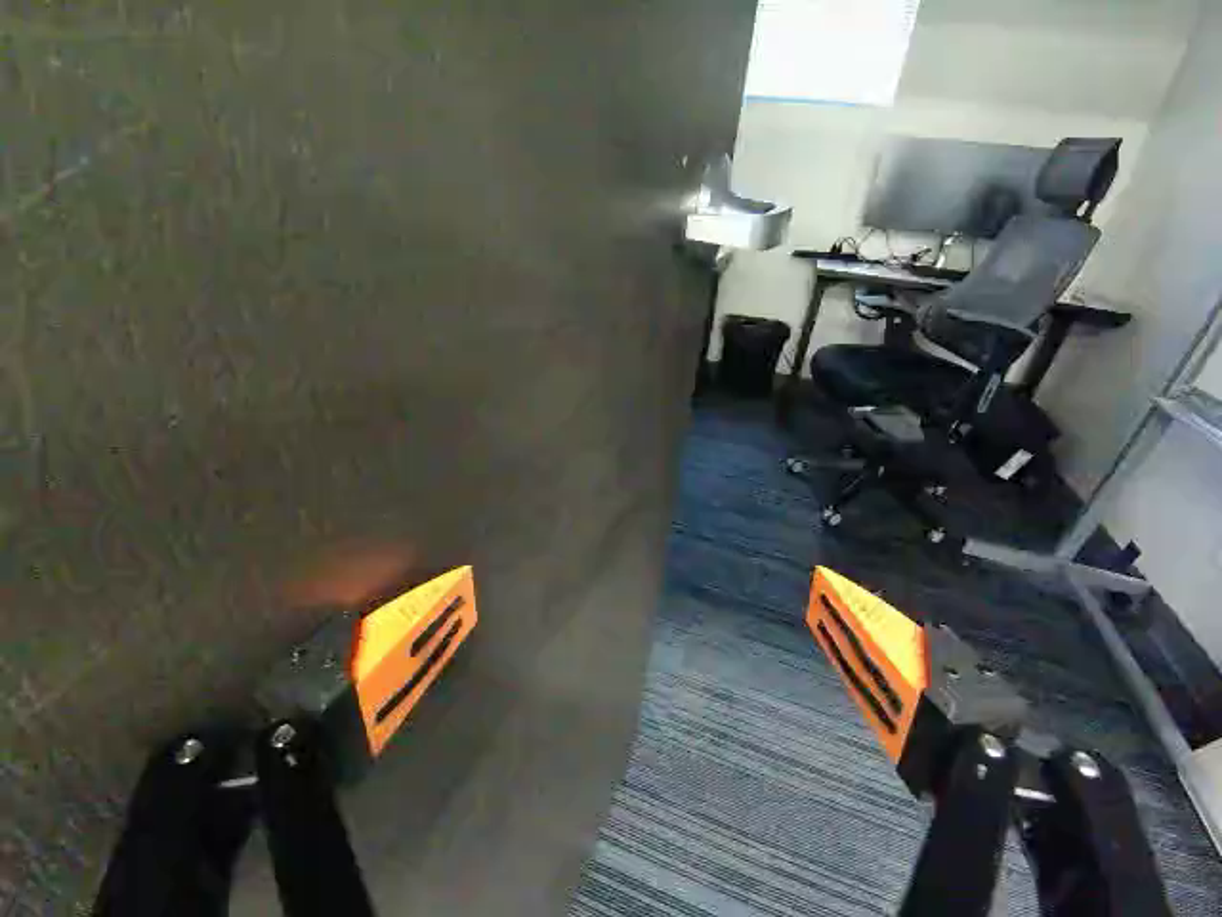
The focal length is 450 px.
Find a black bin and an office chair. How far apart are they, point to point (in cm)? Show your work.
Black bin: at (749, 354), depth ≈ 259.5 cm
Office chair: at (955, 335), depth ≈ 147.5 cm
Gap across the image ≈ 44.9 cm
Depth gap = 259.5 − 147.5 = 112.0 cm
Straight-line distance = √(gap across the image² + depth gap²) = √(44.9² + 112.0²) = 120.7 cm
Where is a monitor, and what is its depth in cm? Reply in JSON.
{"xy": [936, 184], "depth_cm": 204.3}
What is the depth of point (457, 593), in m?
0.170
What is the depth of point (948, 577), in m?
1.495
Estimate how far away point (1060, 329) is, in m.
2.130
